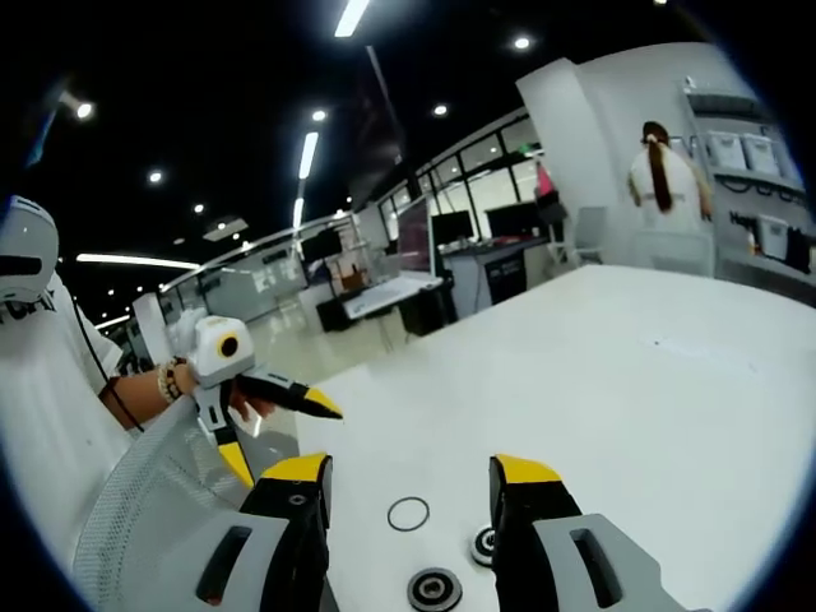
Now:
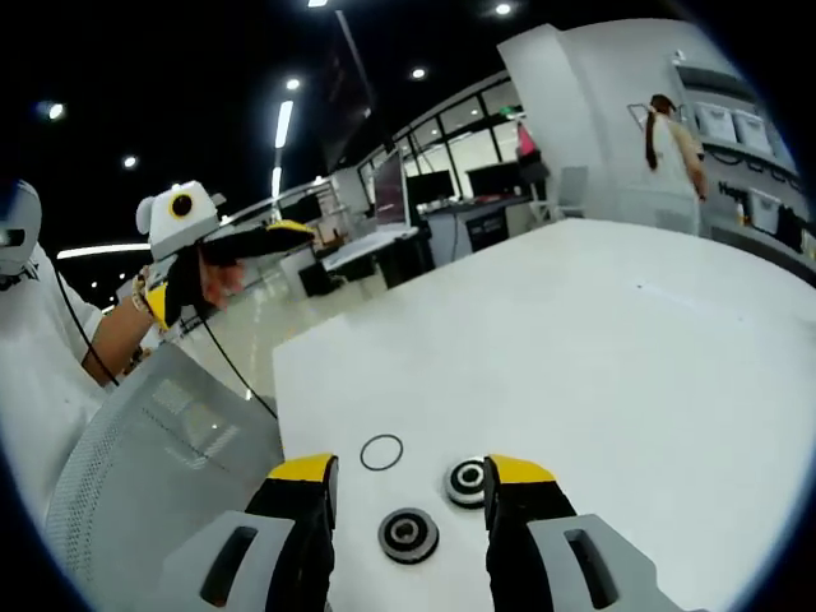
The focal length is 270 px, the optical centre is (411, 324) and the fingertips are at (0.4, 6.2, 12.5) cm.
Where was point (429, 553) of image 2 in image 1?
[453, 605]
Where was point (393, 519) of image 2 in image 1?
[421, 577]
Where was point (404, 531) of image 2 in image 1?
[432, 587]
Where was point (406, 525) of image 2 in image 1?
[433, 583]
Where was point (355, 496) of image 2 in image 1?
[382, 554]
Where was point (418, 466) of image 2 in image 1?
[444, 528]
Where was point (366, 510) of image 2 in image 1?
[394, 568]
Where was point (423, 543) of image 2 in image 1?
[449, 598]
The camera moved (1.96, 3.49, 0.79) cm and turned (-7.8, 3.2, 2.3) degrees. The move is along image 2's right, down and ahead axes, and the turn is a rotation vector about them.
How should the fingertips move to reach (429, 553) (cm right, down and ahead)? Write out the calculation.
Match in image 1: (453, 605)
Lens distortion: too large to triangulate
Depth by eye ~ 13.6 cm
Right of the camera ~ 1.3 cm
Down from the camera ~ 15.8 cm
Offset = (right, down, depth) - fingertips = (1.3, 15.8, 13.6) - (0.4, 6.2, 12.5) = (0.9, 9.6, 1.1) cm
Is that point where the fingertips would close? no
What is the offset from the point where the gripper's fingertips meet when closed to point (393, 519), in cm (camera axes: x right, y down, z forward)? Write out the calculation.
Match in image 1: (421, 577)
Lens distortion: too large to triangulate
Depth by eye ~ 15.4 cm
Right of the camera ~ -1.3 cm
Down from the camera ~ 13.7 cm
Offset = (right, down, depth) - fingertips = (-1.3, 13.7, 15.4) - (0.4, 6.2, 12.5) = (-1.7, 7.5, 2.9) cm
Is that point where the fingertips would close? no
